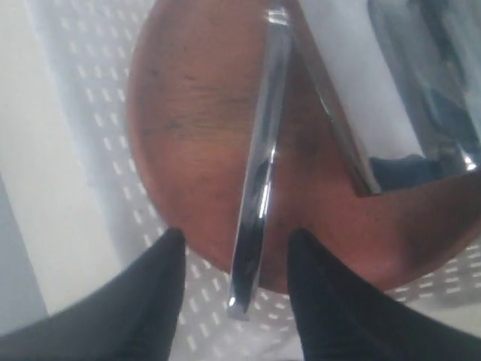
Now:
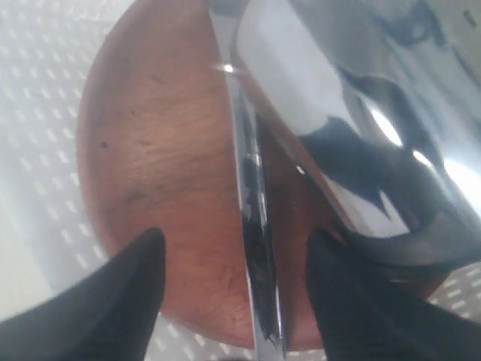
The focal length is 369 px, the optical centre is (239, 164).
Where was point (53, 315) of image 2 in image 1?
on the gripper
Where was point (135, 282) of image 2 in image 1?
on the gripper
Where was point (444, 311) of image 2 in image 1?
on the gripper
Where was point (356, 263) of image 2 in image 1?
on the gripper
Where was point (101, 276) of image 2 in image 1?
on the gripper
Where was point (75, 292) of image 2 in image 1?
on the gripper
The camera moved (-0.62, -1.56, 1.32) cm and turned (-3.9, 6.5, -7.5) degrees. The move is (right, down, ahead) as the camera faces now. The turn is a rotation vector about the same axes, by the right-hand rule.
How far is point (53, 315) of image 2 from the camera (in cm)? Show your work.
Match in image 1: it moves with the camera, so can't triangulate
Depth by eye ≈ 6.6 cm
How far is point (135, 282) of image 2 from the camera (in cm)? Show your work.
Match in image 1: it moves with the camera, so can't triangulate
Depth by eye ≈ 8.8 cm
